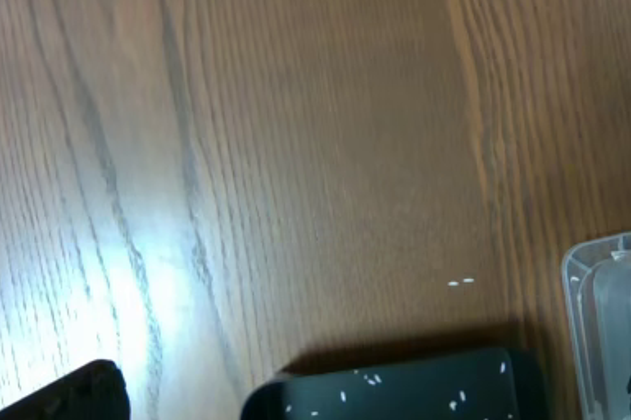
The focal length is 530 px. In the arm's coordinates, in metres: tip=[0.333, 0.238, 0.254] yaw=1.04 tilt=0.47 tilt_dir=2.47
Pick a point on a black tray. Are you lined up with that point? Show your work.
Black tray: pixel (402, 396)
Going straight down, the gripper lands at: (344, 252)
Offset right in the picture ~ 0.041 m
Offset up in the picture ~ -0.097 m
Picture right, in the arm's axes = (cos(yaw), sin(yaw)) = (cos(1.04), sin(1.04)) = (0.506, 0.862)
Picture up, in the arm's axes = (-sin(yaw), cos(yaw)) = (-0.862, 0.506)
Move = offset right * picture right + offset up * picture up = 0.041 * (0.506, 0.862) + (-0.097) * (-0.862, 0.506) = (0.104, -0.014) m
New position = tip + move = (0.333, 0.238) + (0.104, -0.014) = (0.437, 0.224) m
Distance to move = sqrt(0.104**2 + (-0.014)**2) = 0.105 m
Lined up (within 0.02 m)? 0.105 >= 0.02, so no
